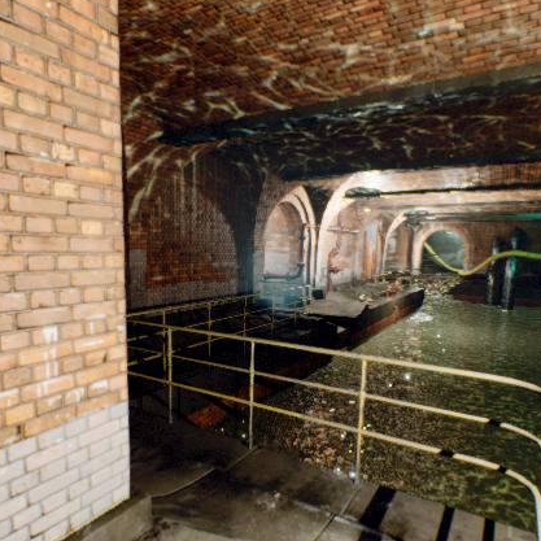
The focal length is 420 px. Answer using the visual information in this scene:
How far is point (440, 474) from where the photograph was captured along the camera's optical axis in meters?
14.3

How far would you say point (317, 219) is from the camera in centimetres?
1706

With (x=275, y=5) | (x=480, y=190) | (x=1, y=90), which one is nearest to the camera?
(x=1, y=90)

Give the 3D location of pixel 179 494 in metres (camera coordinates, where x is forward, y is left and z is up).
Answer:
(3.38, 0.80, -1.96)

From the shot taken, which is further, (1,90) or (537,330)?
(537,330)

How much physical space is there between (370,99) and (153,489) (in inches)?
219

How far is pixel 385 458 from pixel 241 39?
14.0 meters

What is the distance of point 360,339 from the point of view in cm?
1631

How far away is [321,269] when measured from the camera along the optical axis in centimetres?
1837

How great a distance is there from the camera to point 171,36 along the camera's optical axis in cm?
515

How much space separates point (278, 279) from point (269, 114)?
11756 millimetres

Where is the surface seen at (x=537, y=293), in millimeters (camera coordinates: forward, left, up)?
(28921, -17418, -1742)

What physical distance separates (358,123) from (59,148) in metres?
7.49

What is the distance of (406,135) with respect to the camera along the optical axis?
939cm

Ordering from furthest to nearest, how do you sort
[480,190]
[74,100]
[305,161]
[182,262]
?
[480,190]
[305,161]
[182,262]
[74,100]

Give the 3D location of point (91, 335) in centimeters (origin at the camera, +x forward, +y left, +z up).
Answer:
(223, 101, -37)

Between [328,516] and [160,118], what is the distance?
669 centimetres

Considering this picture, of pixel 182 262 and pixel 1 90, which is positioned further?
pixel 182 262

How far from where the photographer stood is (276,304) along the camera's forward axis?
17.5m

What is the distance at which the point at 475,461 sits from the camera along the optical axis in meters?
3.55

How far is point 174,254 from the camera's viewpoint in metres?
10.1

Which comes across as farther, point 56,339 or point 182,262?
point 182,262

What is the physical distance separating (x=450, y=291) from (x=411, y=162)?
23139 millimetres
